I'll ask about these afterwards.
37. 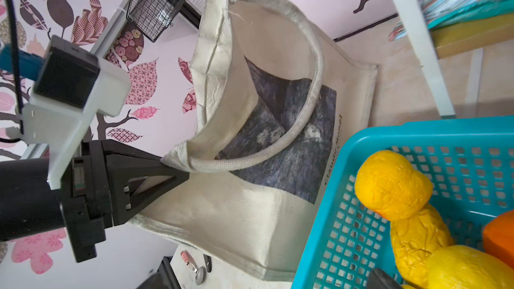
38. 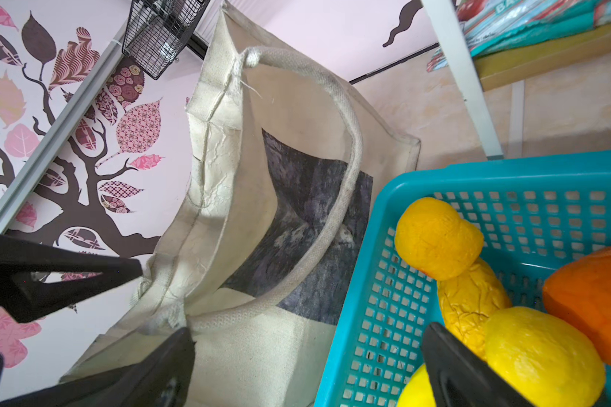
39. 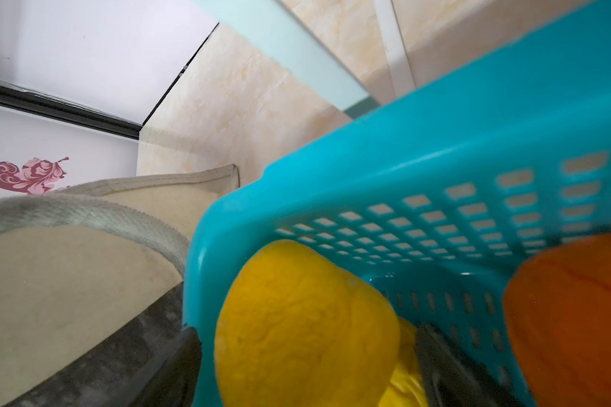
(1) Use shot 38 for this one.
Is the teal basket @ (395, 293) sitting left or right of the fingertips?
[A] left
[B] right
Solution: B
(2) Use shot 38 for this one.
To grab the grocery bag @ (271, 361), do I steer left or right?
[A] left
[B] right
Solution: A
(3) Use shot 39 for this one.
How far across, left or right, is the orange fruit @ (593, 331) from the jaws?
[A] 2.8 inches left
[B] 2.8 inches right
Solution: B
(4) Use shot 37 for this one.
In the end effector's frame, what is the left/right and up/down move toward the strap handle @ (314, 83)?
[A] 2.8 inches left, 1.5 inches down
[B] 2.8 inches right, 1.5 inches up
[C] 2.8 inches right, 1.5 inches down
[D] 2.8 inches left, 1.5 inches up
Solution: B
